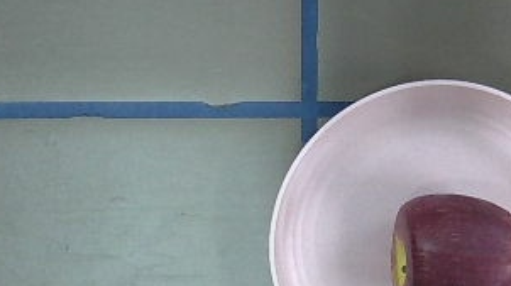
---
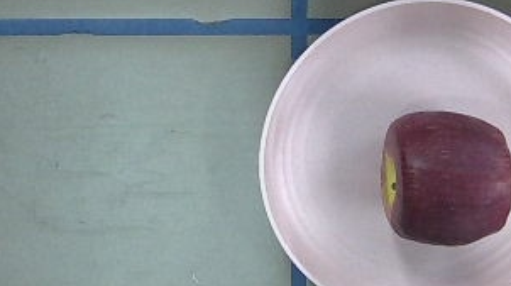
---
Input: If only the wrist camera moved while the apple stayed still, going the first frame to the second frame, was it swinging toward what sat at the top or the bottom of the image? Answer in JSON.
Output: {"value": "the bottom"}
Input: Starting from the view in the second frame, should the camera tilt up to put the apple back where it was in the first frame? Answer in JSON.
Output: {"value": "yes"}
